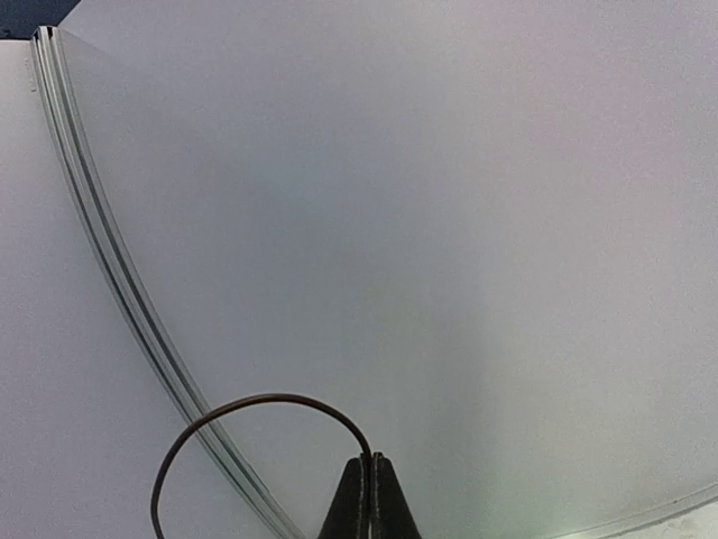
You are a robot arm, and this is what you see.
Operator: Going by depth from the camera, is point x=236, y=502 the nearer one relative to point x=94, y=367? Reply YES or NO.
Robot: NO
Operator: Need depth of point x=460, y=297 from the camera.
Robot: roughly 341 millimetres
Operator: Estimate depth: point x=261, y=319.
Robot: roughly 394 millimetres
